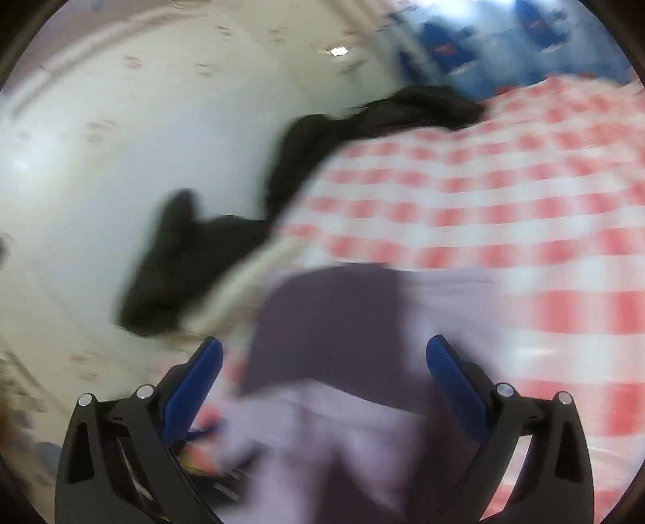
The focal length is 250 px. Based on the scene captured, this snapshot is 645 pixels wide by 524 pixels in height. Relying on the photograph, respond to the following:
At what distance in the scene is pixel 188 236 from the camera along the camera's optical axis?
17.52 inches

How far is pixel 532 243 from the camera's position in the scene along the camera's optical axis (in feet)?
0.937

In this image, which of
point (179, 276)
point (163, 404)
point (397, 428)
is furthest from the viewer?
point (179, 276)

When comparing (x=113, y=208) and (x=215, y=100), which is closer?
(x=113, y=208)

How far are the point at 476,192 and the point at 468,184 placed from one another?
0.053m

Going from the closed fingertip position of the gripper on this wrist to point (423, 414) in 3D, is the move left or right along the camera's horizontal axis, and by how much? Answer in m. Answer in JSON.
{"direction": "right", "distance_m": 0.081}

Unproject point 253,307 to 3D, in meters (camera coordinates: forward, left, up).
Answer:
(0.492, 0.144, -0.079)

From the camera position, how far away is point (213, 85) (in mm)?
732

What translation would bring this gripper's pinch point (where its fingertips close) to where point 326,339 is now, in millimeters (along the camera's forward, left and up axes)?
(91, -1, -28)

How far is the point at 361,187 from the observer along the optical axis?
67.5 cm

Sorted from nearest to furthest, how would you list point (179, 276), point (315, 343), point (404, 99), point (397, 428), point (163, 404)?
point (163, 404) → point (397, 428) → point (315, 343) → point (179, 276) → point (404, 99)

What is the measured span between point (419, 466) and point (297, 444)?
0.344ft

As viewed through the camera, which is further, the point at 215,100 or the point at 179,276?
the point at 215,100

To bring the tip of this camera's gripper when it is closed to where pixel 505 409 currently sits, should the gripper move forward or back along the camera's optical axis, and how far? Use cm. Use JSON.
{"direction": "back", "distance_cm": 7.7}

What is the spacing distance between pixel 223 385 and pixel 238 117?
92.3cm

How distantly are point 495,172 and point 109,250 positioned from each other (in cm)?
100.7

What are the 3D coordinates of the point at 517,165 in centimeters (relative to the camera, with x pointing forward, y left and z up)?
(40.5, -44.0, 23.5)

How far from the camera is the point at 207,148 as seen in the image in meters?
0.730

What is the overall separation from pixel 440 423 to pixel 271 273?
16.73 inches

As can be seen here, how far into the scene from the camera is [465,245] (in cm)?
38.0

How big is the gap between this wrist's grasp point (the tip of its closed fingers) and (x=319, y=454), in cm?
12.0

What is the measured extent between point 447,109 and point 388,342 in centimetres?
81.9

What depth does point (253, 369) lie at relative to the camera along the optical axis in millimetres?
262

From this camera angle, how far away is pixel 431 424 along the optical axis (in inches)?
6.36

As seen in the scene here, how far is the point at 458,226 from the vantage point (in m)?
0.419

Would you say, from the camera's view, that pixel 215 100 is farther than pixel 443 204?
Yes

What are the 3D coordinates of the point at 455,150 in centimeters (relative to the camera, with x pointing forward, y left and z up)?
(59.7, -38.4, 34.4)
